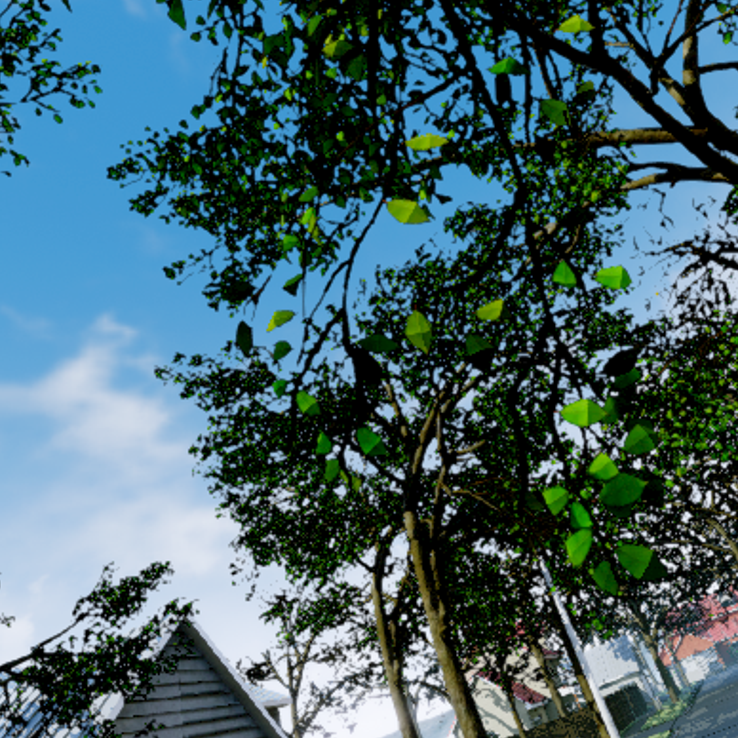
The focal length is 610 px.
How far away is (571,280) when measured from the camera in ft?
6.69

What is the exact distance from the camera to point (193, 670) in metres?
13.9

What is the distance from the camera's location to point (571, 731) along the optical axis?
41.4m

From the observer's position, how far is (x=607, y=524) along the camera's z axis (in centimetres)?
1018

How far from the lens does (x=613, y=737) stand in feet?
66.9

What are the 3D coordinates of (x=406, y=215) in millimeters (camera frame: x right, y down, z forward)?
(124, -486, 1865)

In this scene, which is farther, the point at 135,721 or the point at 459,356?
the point at 135,721

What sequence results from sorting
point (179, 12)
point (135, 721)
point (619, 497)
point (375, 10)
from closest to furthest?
1. point (619, 497)
2. point (179, 12)
3. point (375, 10)
4. point (135, 721)

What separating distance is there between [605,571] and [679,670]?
291ft

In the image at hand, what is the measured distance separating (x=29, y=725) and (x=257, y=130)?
42.5 ft

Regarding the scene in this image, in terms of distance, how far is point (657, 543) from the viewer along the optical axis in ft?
166

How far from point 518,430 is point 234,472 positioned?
27.2 metres

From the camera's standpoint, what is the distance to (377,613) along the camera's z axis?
74.6ft

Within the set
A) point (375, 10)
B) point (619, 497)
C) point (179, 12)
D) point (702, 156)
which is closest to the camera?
point (619, 497)

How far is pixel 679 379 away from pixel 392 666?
636 inches

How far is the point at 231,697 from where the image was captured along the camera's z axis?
47.5ft

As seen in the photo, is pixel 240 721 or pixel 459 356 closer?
pixel 459 356

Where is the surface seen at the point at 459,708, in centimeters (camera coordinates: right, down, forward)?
(211, 751, 1406)

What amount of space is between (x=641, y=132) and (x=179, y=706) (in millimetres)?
14306

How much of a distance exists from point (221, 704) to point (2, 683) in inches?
171

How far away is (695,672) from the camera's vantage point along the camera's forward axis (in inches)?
3131

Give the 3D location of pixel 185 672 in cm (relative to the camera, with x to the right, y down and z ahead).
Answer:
(-378, 631, 1367)

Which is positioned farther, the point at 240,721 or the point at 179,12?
the point at 240,721
